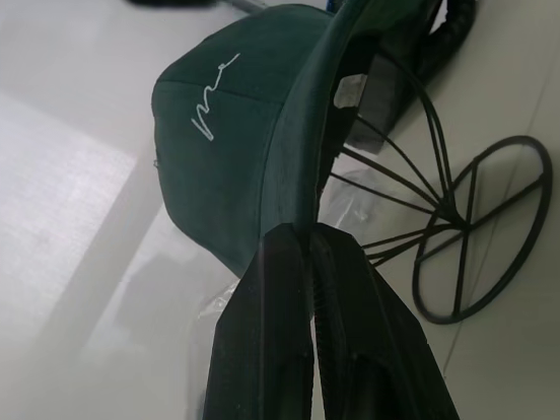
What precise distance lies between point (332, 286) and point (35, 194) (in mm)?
763

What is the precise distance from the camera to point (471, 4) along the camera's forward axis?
0.51m

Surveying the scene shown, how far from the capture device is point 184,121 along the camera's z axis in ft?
0.67

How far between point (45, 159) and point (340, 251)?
2.514 ft

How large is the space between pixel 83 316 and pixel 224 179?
0.64 m

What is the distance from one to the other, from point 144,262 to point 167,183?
0.53 meters

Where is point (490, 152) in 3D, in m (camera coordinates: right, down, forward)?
(0.171, -0.047, 0.329)

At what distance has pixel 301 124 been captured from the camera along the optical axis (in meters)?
0.10

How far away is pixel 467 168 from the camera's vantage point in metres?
0.35

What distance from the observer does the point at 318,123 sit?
102 millimetres

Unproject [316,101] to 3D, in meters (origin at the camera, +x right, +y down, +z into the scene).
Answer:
(0.009, -0.027, 0.102)

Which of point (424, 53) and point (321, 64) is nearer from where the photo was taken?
point (321, 64)

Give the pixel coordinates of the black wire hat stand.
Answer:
(455, 217)

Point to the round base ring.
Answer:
(493, 228)

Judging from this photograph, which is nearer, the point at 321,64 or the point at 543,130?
the point at 321,64

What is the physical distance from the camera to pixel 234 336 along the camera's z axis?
0.07m

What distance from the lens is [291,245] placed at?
83 mm

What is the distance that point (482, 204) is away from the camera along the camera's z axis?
0.31 meters

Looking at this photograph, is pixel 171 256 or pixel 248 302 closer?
pixel 248 302
